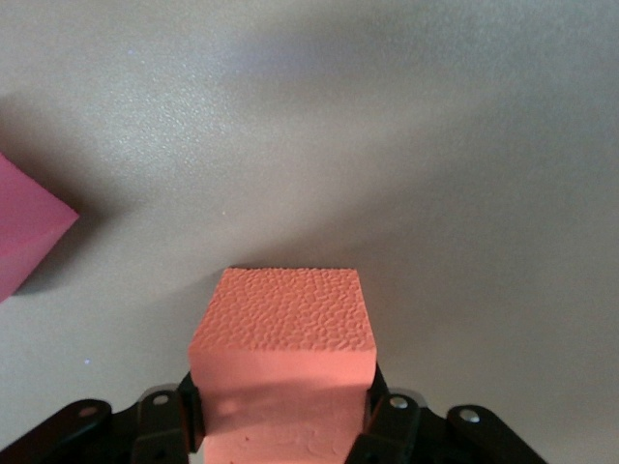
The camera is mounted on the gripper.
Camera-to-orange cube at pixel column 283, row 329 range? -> 12.6 cm.
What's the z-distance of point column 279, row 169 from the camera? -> 15.6 cm.
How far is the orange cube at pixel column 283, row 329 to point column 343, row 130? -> 8.0 cm.
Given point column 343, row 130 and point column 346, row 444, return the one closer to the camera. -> Point column 346, row 444.
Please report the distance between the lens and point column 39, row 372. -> 19.3 cm.
